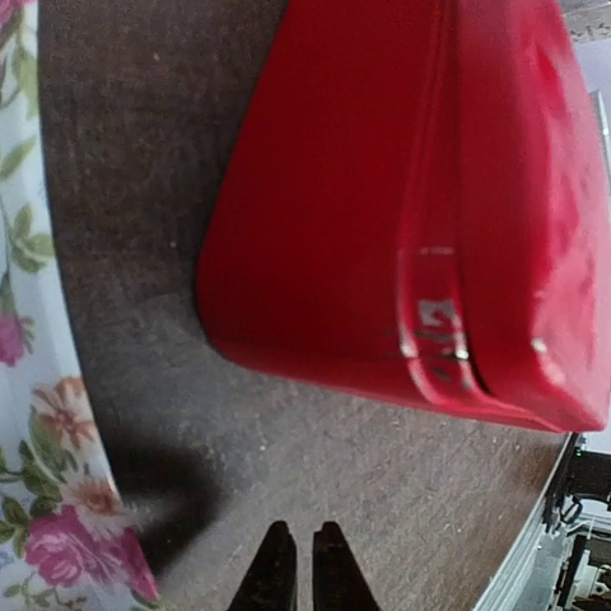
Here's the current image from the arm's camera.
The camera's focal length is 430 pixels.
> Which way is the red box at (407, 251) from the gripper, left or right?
My answer: right.
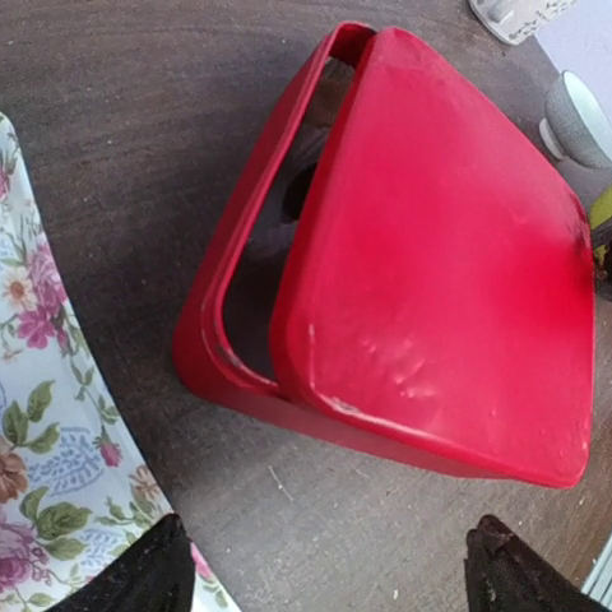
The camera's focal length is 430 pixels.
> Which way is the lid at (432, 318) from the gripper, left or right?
My answer: right.
